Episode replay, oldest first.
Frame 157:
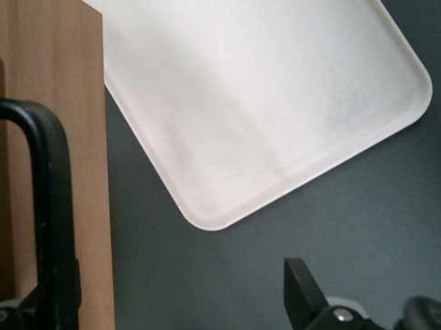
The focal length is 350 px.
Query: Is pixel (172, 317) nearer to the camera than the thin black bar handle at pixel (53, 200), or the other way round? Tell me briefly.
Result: Looks like the thin black bar handle at pixel (53, 200).
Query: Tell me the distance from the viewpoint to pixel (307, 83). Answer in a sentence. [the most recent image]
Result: I'd estimate 342 millimeters.
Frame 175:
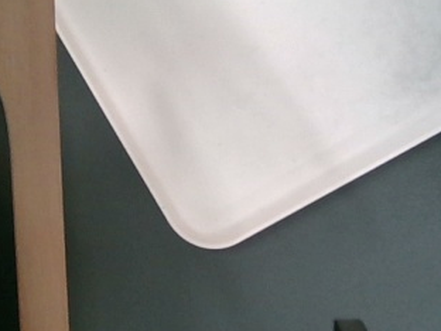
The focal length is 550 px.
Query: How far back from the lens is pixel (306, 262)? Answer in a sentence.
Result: The camera is 372 millimeters from pixel (306, 262).
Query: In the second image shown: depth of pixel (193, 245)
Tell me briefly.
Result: Roughly 385 millimeters from the viewpoint.
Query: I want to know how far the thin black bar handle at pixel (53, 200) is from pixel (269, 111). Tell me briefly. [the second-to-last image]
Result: 272 millimeters
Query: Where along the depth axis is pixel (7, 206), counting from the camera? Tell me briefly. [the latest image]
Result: About 117 millimeters from the camera.
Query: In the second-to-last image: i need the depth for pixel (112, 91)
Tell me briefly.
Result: Looks like 370 millimeters.
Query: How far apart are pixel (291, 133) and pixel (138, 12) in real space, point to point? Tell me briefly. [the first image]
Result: ~206 millimeters
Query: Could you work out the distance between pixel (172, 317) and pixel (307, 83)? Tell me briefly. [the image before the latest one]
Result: Roughly 296 millimeters.
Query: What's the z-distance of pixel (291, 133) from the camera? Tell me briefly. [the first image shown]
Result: 350 millimeters from the camera.
